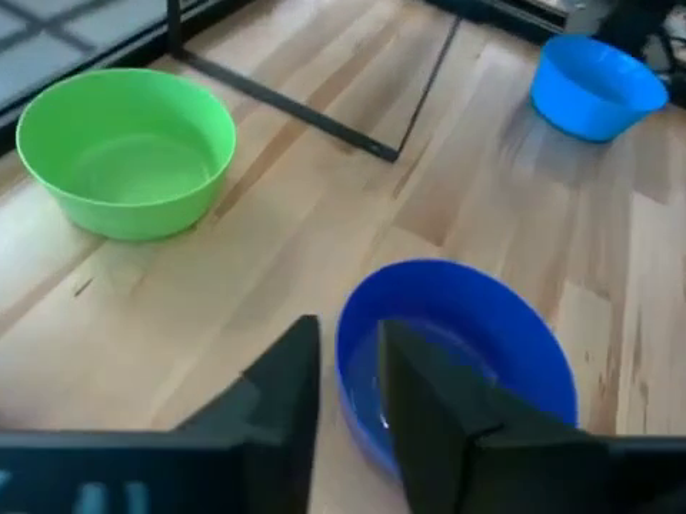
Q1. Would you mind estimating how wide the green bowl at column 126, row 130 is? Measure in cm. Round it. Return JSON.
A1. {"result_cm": 11}

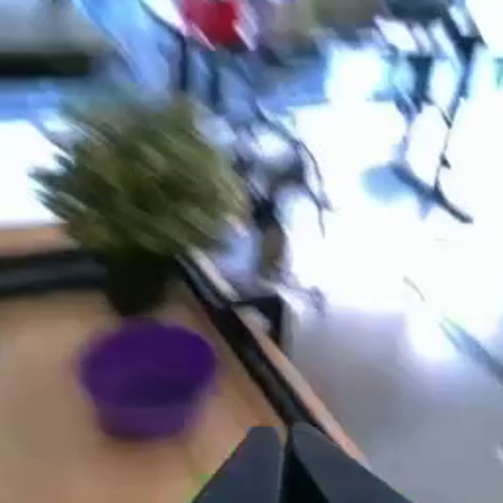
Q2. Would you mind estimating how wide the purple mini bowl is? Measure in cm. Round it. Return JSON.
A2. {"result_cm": 11}

